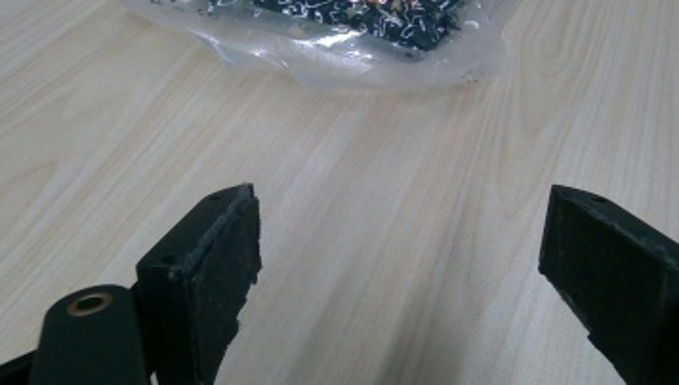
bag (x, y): (342, 4)
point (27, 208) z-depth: 16 cm
